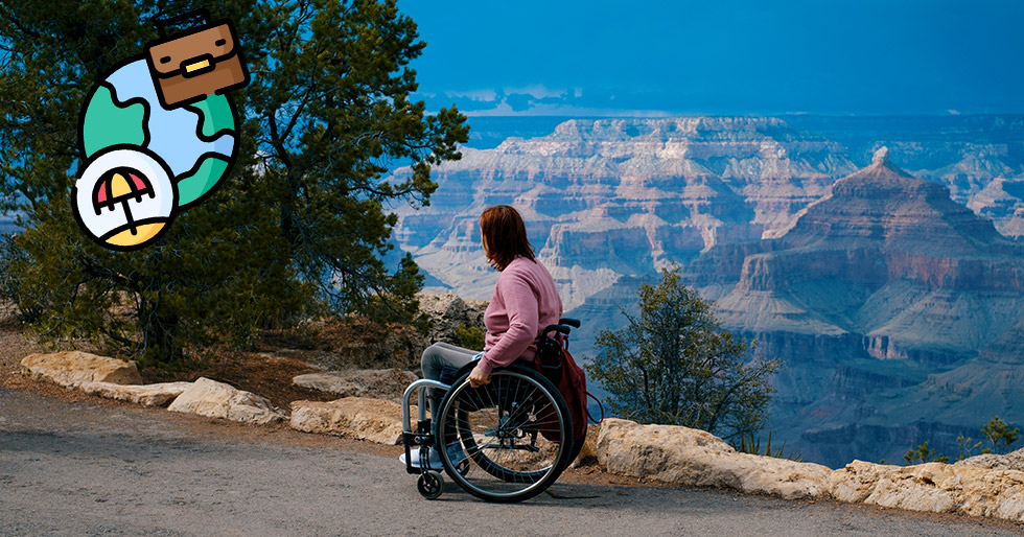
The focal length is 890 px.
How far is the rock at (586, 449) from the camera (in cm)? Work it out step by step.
Endpoints: (594, 424), (574, 468)
True size ≈ 36.2 cm
Size in the image = √((594 − 574)² + (468 − 424)²) = 48 px
Depth = focal length × true size / size in the image = 890 × 36.2 / 48 = 671.2 cm
